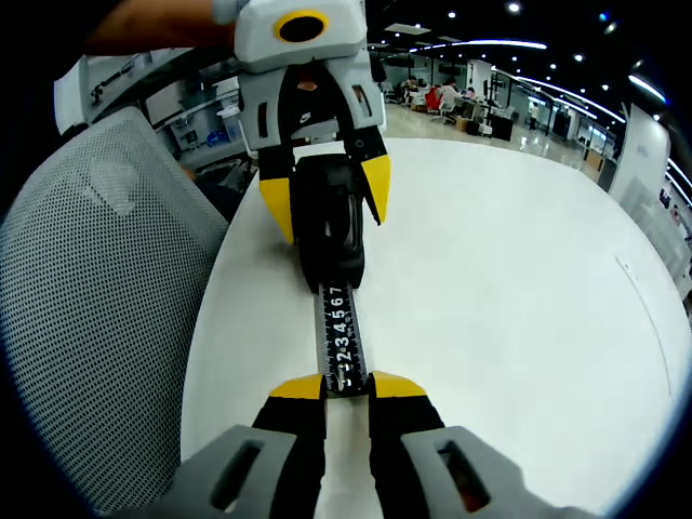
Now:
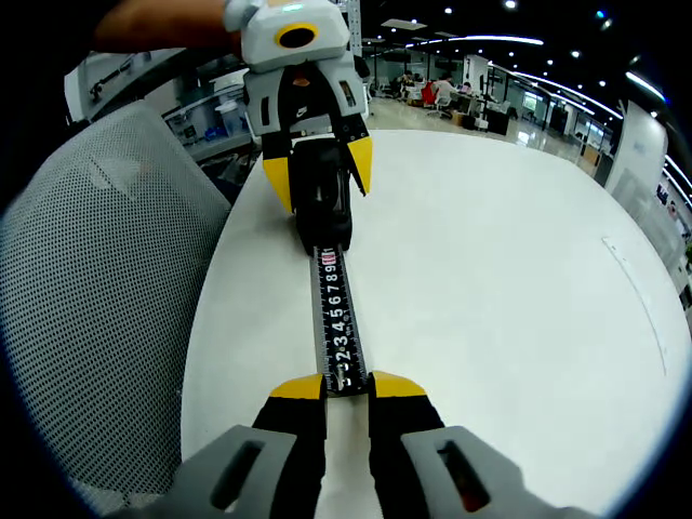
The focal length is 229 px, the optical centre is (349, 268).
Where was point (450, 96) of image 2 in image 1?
[454, 102]
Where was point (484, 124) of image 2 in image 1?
[488, 130]
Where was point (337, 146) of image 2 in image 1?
[349, 164]
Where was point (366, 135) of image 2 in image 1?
[383, 153]
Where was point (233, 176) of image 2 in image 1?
[235, 182]
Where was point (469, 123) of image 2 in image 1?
[473, 129]
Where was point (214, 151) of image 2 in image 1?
[216, 157]
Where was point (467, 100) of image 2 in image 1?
[471, 105]
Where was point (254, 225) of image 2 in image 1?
[253, 250]
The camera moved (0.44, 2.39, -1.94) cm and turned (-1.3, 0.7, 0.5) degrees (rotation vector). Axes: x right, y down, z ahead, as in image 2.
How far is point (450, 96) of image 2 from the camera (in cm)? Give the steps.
Match in image 1: (454, 102)
Lens distortion: too large to triangulate
Depth by eye ~ 346.2 cm
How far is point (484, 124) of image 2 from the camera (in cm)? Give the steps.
Match in image 1: (488, 130)
Lens distortion: too large to triangulate
Depth by eye ~ 334.1 cm
